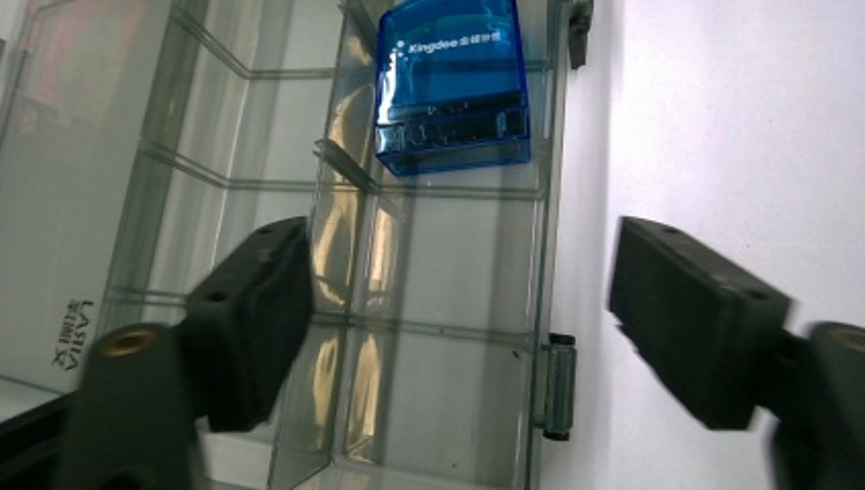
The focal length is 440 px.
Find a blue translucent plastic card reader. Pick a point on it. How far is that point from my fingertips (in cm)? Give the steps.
Where the fingertips would meet: at (472, 270), depth ≈ 11.2 cm
Blue translucent plastic card reader: at (451, 96), depth ≈ 14.1 cm
Forward = object depth - fingertip depth = 14.1 - 11.2 = 2.9 cm
Right of the fingertips ≈ -0.4 cm
Down from the fingertips ≈ -5.4 cm
Straight-line distance = √(forward² + right² + down²) = √(2.9² + (-0.4)² + (-5.4)²) = 6.1 cm
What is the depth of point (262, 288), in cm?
7.5
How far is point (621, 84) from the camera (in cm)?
15.3
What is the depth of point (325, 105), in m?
0.18
